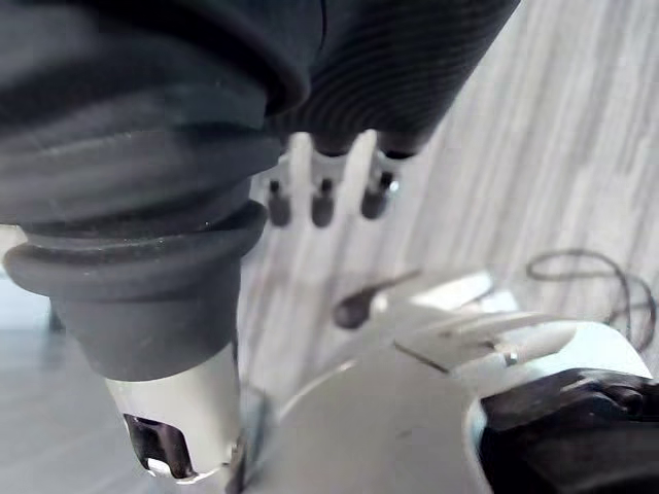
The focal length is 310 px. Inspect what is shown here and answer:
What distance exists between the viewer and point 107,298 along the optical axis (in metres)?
0.048

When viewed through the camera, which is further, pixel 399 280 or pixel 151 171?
pixel 399 280

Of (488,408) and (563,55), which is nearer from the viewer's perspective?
(488,408)

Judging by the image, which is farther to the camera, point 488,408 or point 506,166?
point 506,166

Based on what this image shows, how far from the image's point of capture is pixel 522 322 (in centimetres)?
13.6

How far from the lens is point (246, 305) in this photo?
65.2 centimetres

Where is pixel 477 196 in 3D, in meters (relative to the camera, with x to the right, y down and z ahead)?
(0.280, -0.113, 0.557)

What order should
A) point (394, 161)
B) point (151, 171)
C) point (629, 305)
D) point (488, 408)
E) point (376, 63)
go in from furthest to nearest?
point (629, 305)
point (394, 161)
point (488, 408)
point (376, 63)
point (151, 171)

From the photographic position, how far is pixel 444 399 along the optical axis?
112 millimetres

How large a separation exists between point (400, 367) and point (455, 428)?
0.036 meters

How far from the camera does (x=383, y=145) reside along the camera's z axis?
0.110 m

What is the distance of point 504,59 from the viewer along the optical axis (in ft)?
1.841

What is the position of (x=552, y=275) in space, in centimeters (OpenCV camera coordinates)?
(38.9, 2.8, 52.1)

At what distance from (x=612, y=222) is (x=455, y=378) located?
584 mm

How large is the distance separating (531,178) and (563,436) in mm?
585

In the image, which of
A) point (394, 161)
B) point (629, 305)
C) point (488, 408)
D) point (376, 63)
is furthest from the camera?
point (629, 305)

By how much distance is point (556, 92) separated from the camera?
21.11 inches

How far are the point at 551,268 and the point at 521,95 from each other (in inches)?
12.20

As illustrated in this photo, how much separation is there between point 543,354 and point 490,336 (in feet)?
0.075

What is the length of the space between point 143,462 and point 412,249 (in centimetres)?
54.8

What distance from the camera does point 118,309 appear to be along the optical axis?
0.050 m

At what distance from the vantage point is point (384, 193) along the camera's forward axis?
0.599 ft

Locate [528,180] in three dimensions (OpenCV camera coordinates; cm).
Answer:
(36.1, -13.6, 53.9)
